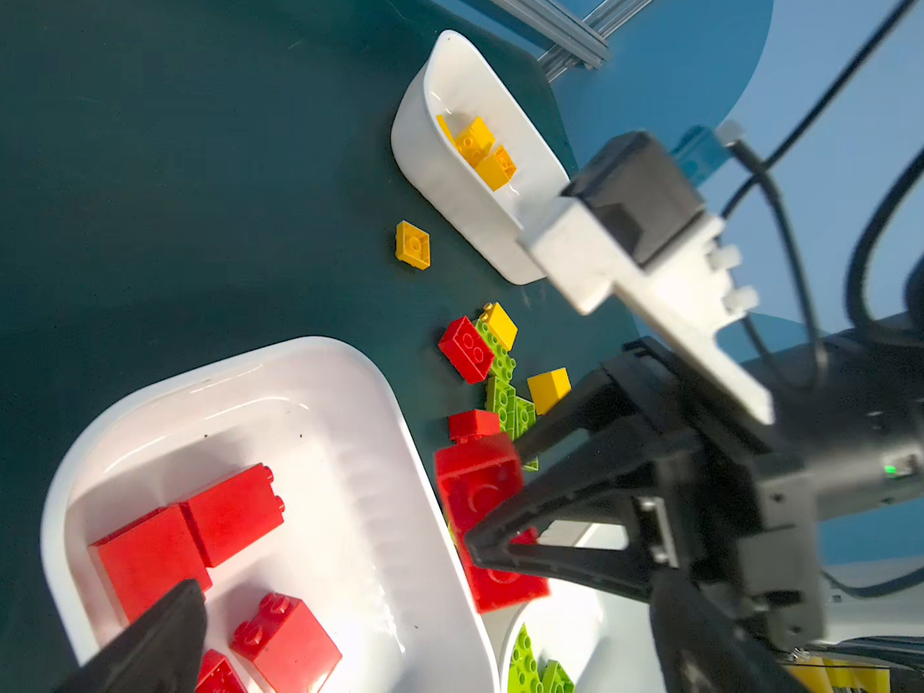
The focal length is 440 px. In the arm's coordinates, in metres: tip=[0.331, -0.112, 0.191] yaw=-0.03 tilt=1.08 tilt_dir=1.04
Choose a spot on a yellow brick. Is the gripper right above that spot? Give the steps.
Yellow brick: at (496, 317)
Spot straight below the gripper: (198, 566)
Offset right in the picture ≈ 0.243 m
Offset up in the picture ≈ 0.196 m
Picture right, in the arm's axes = (cos(yaw), sin(yaw)) = (cos(-0.03), sin(-0.03)) = (1.000, -0.030)
Picture up, in the arm's axes = (-sin(yaw), cos(yaw)) = (0.030, 1.000)
Move = offset right × picture right + offset up × picture up = 0.243 × (1.000, -0.030) + 0.196 × (0.030, 1.000) = (0.249, 0.189) m
New position = tip + move = (0.331, -0.112) + (0.249, 0.189) = (0.580, 0.077) m
Distance to move = √(0.249² + 0.189²) = 0.313 m
Lined up (within 0.02 m)? 0.313 ≥ 0.02, so no
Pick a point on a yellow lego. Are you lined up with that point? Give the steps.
Yellow lego: at (548, 385)
Spot straight below the gripper: (198, 566)
Offset right in the picture ≈ 0.324 m
Offset up in the picture ≈ 0.148 m
Picture right, in the arm's axes = (cos(yaw), sin(yaw)) = (cos(-0.03), sin(-0.03)) = (1.000, -0.030)
Picture up, in the arm's axes = (-sin(yaw), cos(yaw)) = (0.030, 1.000)
Move = offset right × picture right + offset up × picture up = 0.324 × (1.000, -0.030) + 0.148 × (0.030, 1.000) = (0.328, 0.138) m
New position = tip + move = (0.331, -0.112) + (0.328, 0.138) = (0.659, 0.026) m
Distance to move = √(0.328² + 0.138²) = 0.356 m
Lined up (within 0.02 m)? 0.356 ≥ 0.02, so no
